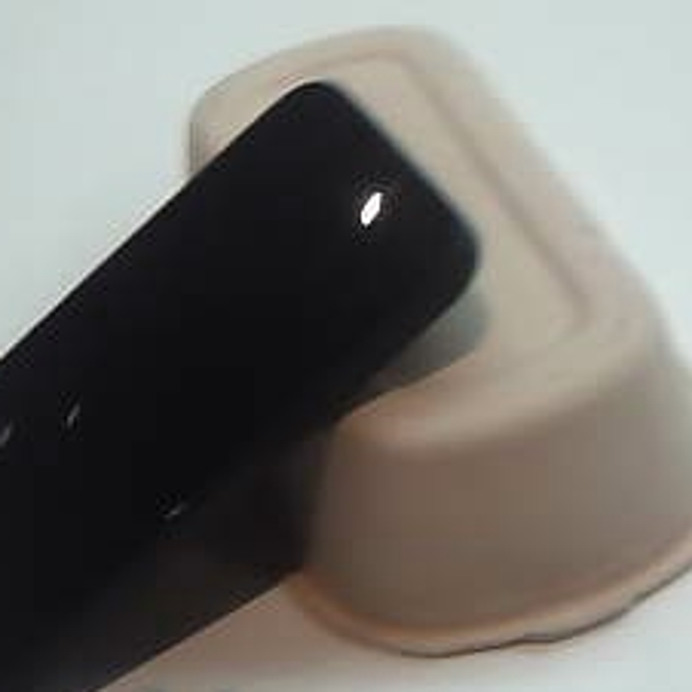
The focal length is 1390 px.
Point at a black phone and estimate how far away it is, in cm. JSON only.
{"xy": [90, 509], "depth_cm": 30.2}
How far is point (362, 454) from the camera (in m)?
0.294
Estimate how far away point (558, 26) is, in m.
0.480
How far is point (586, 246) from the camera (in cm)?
32.7
